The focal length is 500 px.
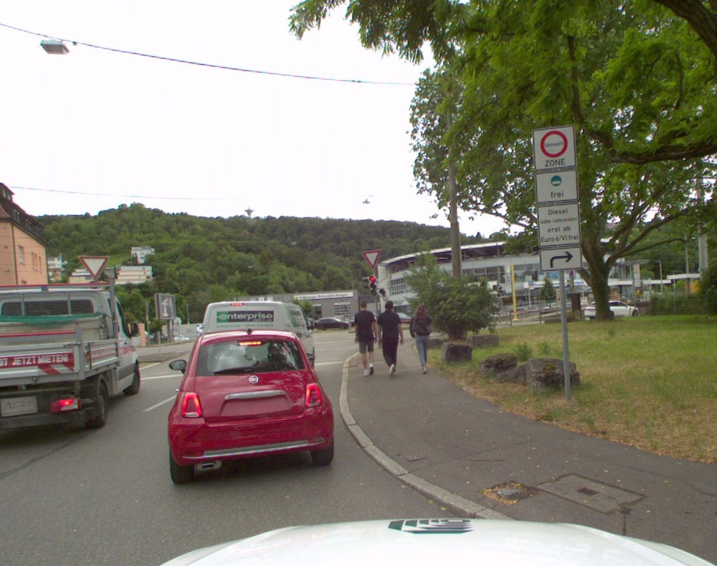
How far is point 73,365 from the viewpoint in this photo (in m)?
7.21

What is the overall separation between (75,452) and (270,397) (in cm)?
333

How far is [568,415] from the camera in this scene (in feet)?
20.4

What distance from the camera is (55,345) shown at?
8880 mm

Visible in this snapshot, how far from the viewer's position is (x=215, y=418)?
193 inches

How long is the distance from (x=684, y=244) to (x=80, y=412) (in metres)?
26.2

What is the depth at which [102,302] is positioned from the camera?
9896 mm

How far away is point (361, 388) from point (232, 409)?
577 centimetres

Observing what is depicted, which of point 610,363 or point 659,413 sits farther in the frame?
point 610,363

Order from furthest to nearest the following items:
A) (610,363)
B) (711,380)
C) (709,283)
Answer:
(709,283) > (610,363) > (711,380)

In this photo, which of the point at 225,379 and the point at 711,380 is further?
the point at 711,380

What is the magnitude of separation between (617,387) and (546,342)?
8718 mm

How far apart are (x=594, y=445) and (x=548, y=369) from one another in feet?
8.86

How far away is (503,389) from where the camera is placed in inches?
330

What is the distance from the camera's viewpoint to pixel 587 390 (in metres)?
7.01

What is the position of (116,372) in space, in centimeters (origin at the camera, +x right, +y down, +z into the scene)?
(-439, 168, 988)

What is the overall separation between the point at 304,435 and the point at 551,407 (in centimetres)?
349

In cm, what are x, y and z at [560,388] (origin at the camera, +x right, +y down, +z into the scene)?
(306, 156, 713)

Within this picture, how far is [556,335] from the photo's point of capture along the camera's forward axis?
18.6 m

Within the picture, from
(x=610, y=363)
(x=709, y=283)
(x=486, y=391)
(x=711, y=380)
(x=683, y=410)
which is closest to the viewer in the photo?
(x=683, y=410)

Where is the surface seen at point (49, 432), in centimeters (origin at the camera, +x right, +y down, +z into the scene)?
(-405, 201, 716)

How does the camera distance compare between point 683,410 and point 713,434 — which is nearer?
point 713,434

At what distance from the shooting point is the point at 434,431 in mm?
6167
